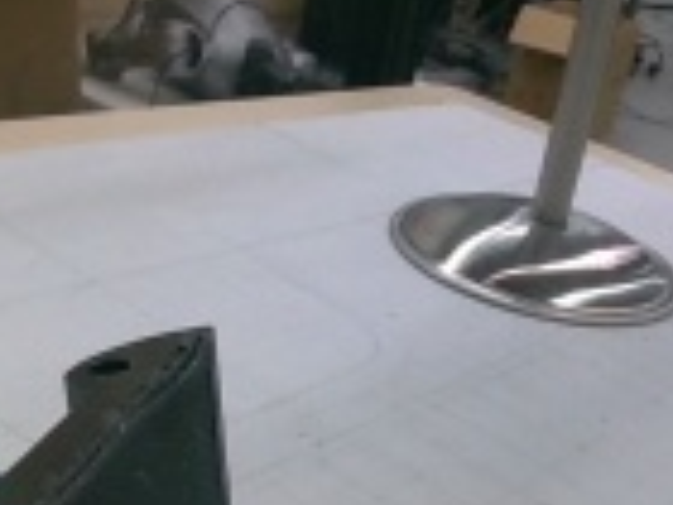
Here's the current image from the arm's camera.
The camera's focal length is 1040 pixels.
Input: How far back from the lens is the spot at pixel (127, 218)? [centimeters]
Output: Around 46.3 centimeters.
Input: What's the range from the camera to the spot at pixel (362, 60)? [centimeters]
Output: Roughly 152.6 centimeters.
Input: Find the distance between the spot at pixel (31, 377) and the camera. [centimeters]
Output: Roughly 33.8 centimeters from the viewpoint.
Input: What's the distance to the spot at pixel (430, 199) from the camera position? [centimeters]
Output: That's 53.3 centimeters.
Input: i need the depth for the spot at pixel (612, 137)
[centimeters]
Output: Roughly 303.7 centimeters from the viewpoint.
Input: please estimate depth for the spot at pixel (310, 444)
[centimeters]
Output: That's 32.4 centimeters.
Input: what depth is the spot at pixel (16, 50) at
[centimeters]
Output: About 216.0 centimeters.
